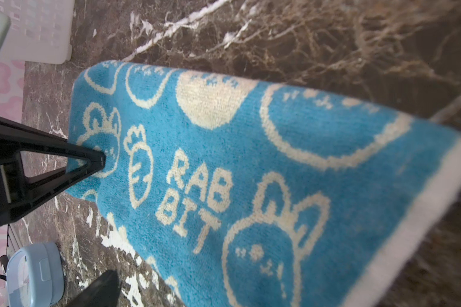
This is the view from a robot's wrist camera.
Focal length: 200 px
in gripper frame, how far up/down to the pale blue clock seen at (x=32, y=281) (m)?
The up/down offset of the pale blue clock seen at (x=32, y=281) from the tool axis, in the gripper's frame, is 0.167 m down.
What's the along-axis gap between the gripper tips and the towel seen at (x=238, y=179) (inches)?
Depth-wise, along the approach, the towel seen at (x=238, y=179) lies in front of the fingers by 1.3 in.
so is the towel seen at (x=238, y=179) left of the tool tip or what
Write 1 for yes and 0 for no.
0
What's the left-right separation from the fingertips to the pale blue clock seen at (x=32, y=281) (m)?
The arm's lateral step to align the jaws with the pale blue clock seen at (x=32, y=281) is 0.248 m to the left.
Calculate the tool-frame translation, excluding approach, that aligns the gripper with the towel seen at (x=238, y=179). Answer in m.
The sideways and vertical offset from the gripper's axis to the towel seen at (x=238, y=179) is 0.015 m to the right and 0.032 m up.
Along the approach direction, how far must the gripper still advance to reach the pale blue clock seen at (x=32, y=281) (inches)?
Ignoring sideways offset, the pale blue clock seen at (x=32, y=281) is ahead of the fingertips along the tool axis by 4.7 in.
